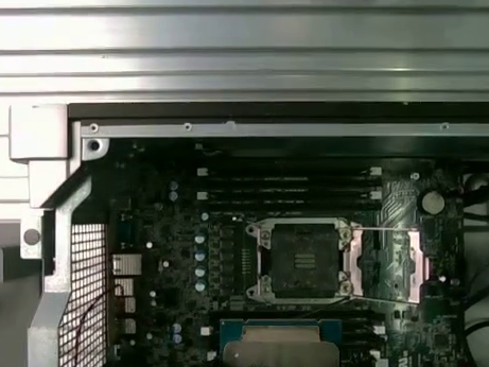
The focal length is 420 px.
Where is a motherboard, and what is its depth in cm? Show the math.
Location: (228, 232)
Endpoints: (113, 264), (460, 290)
Apparent size = √((460 − 113)² + (290 − 264)²) = 348 px
Physical size ≈ 30.2 cm
Depth = focal length × physical size ÷ apparent size = 420 × 30.2 ÷ 348 = 36.4 cm
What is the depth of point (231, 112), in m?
0.22
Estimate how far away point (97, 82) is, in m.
0.40
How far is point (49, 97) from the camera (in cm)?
39.4
